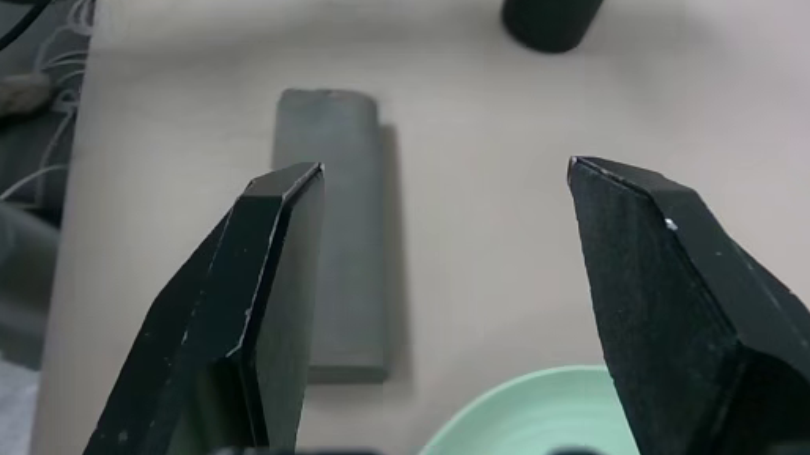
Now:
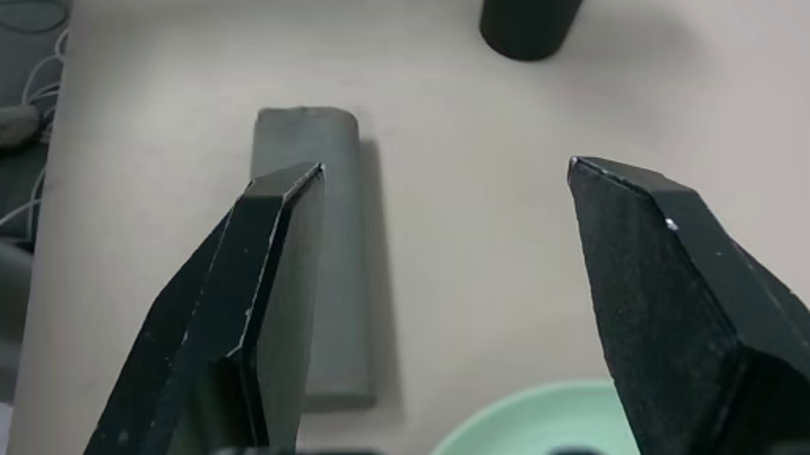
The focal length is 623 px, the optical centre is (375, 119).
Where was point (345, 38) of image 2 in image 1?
[367, 23]
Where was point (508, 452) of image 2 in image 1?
[514, 435]
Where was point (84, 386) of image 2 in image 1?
[108, 350]
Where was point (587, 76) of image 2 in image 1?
[604, 70]
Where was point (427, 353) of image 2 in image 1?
[440, 334]
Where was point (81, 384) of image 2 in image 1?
[105, 349]
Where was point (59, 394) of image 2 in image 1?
[84, 357]
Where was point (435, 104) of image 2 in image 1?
[454, 92]
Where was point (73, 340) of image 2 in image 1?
[98, 306]
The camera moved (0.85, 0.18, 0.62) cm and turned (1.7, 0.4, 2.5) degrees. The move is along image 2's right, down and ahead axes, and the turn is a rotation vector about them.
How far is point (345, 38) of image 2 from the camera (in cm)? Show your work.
Same point in image 1: (367, 23)
Lens distortion: small
Corrected for the turn = (367, 23) rotated by (-1.7, -0.4, -2.5) degrees = (359, 42)
Shift in x = 359 - 345 = 14 px
Pixels from centre = 359 - 375 = -16 px
Depth = (focal length * move right - pixels from centre * move ahead) / shift = (623 * 0.85 - (-16) * 0.62) / 14 = (529.55 - (-9.92)) / 14 = 539.47 / 14 = 38.5 cm
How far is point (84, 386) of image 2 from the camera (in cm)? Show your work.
Same point in image 1: (108, 350)
Lens distortion: small
Corrected for the turn = (108, 350) rotated by (-1.7, -0.4, -2.5) degrees = (111, 384)
Shift in x = 111 - 84 = 27 px
Pixels from centre = 111 - 375 = -264 px
Depth = (focal length * move right - pixels from centre * move ahead) / shift = (623 * 0.85 - (-264) * 0.62) / 27 = (529.55 - (-163.68)) / 27 = 693.23 / 27 = 25.7 cm
